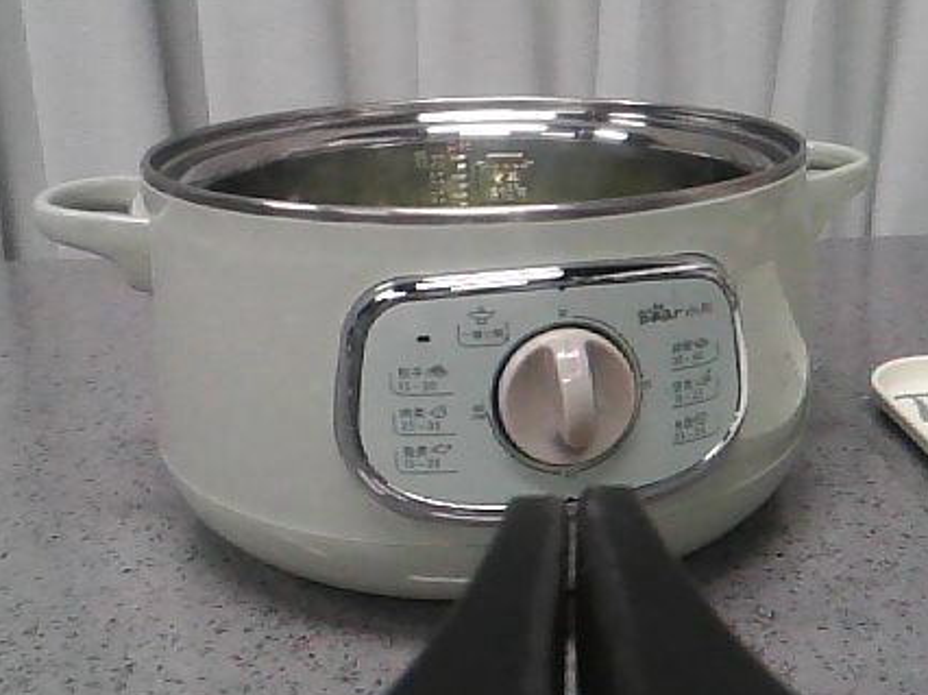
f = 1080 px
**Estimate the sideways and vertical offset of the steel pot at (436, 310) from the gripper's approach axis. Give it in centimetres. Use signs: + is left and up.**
[3.1, -3.9]

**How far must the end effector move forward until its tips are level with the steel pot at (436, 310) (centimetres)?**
16.7

